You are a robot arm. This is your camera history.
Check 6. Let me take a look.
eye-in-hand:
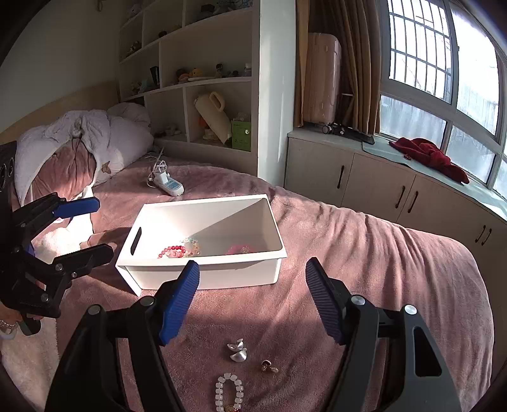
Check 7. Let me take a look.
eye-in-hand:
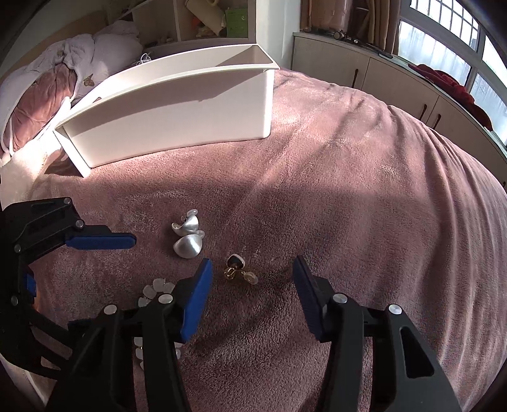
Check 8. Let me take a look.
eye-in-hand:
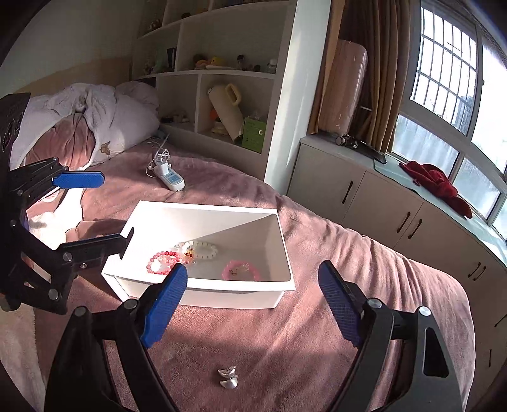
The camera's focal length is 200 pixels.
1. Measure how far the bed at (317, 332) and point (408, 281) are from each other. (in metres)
0.301
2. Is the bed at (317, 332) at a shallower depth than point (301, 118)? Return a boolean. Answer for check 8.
true
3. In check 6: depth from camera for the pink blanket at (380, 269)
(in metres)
0.349
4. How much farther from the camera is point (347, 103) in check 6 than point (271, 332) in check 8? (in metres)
0.737
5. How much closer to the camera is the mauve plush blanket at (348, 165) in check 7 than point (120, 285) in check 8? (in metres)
0.068
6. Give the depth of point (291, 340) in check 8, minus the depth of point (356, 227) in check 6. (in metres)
-0.204
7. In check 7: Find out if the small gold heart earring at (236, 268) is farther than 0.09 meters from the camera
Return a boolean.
true
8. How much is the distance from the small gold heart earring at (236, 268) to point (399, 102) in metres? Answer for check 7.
0.956
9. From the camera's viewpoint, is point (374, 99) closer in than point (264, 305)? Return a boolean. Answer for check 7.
false
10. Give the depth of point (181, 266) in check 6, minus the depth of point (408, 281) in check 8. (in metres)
-0.081
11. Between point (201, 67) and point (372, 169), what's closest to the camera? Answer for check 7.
point (372, 169)
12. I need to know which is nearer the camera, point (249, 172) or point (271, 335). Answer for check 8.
point (271, 335)
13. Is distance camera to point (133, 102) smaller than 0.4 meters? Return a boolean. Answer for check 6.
false
